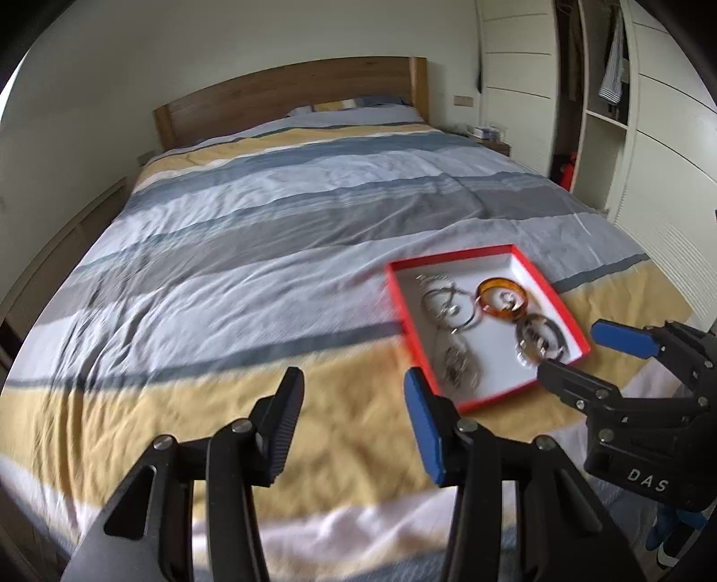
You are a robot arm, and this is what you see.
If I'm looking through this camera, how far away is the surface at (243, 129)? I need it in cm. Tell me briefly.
Roughly 141.1 centimetres from the viewpoint.
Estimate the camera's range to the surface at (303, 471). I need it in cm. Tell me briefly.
20.3 centimetres, roughly.
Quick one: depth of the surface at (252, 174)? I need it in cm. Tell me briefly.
84.2 centimetres or so.
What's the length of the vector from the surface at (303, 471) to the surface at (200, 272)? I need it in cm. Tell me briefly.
Approximately 38.0 centimetres.
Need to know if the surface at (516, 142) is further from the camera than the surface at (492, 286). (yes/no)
yes
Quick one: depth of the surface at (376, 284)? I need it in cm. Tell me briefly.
Approximately 37.7 centimetres.
